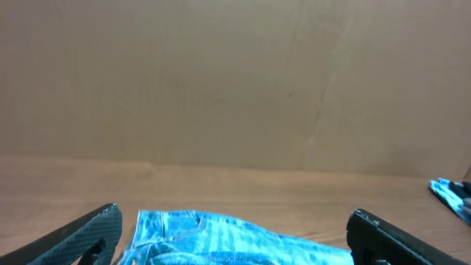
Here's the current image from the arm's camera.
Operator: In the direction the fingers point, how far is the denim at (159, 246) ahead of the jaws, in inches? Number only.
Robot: 5
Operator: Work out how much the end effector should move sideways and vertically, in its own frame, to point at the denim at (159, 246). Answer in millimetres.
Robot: left 92 / down 177
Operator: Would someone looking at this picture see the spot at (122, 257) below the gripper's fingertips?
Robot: yes
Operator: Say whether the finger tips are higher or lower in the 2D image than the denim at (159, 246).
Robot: higher
